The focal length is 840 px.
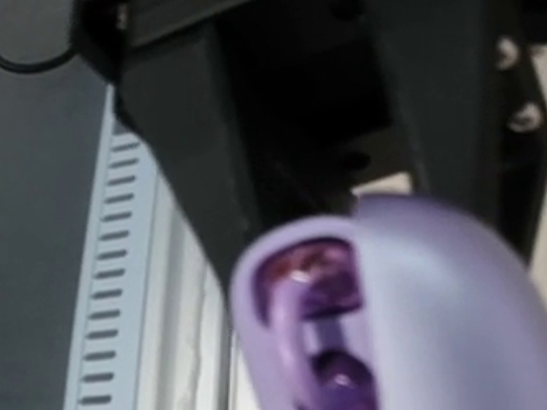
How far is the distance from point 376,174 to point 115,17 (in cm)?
6.8

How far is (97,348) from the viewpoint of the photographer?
1.306ft

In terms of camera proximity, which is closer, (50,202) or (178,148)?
(178,148)

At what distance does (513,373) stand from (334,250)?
3.3 centimetres

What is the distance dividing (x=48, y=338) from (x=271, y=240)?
32.5cm

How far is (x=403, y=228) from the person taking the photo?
3.58 inches

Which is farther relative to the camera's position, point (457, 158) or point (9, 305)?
point (9, 305)

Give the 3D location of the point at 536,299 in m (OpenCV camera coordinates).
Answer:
(0.030, 0.011, 0.092)

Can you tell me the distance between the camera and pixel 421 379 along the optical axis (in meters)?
0.086

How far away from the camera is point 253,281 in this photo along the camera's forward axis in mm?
116

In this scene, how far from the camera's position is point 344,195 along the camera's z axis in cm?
18.5

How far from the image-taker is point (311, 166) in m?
0.172

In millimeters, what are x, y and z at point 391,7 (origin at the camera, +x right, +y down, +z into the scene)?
(19, -31, 130)

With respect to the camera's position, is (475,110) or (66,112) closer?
(475,110)

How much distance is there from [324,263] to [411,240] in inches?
0.91

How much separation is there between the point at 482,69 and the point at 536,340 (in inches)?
1.97

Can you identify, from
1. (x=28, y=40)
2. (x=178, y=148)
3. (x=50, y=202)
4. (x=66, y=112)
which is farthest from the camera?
(x=28, y=40)

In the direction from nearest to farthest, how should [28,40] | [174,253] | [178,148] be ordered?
[178,148]
[174,253]
[28,40]

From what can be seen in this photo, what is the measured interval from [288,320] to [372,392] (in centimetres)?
1.5

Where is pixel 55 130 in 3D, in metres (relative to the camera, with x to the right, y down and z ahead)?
(-0.128, -0.044, 0.481)

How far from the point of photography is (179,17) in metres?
0.149

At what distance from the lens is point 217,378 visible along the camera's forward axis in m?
0.368

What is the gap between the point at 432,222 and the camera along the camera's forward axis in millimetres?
92
